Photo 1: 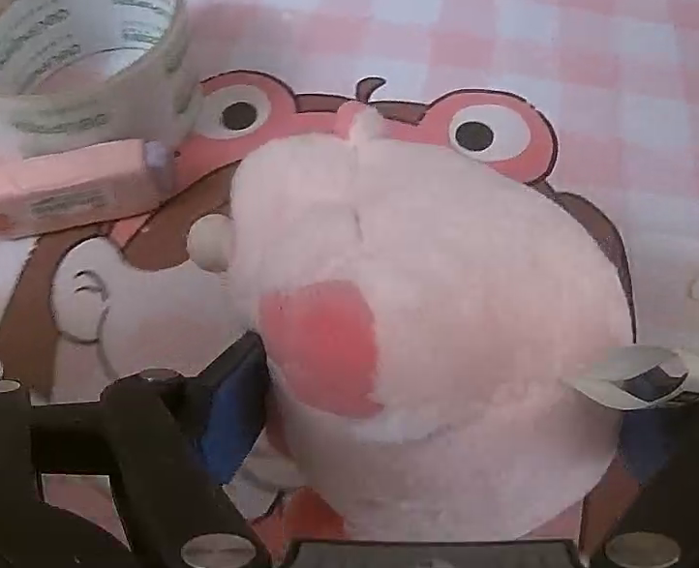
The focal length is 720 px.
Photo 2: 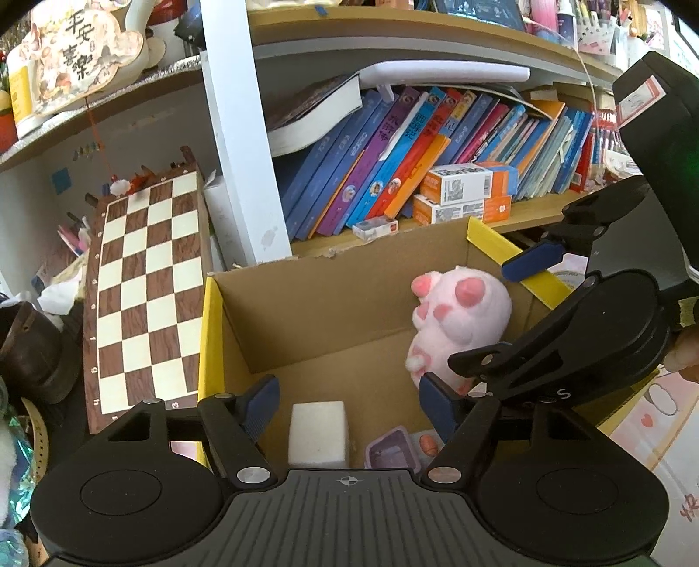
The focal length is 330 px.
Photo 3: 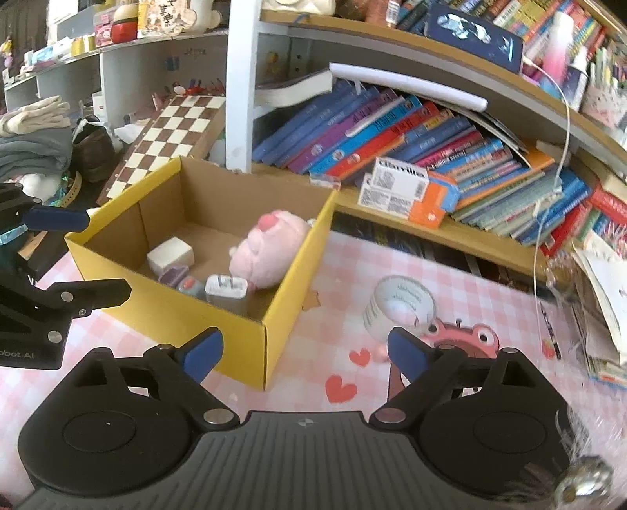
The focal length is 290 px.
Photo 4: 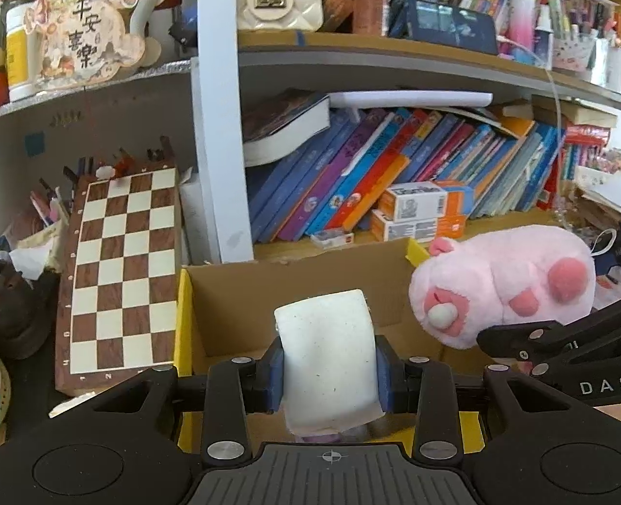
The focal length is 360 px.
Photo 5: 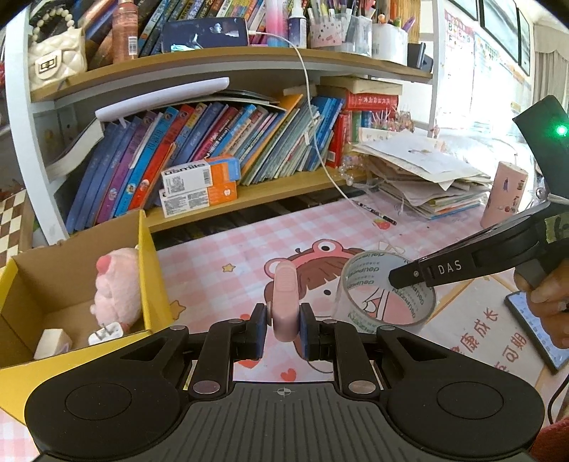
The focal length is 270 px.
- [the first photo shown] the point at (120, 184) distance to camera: 222 mm
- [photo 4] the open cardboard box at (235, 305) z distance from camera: 359 mm
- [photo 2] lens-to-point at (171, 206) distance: 308 mm
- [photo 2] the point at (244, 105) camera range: 240 mm
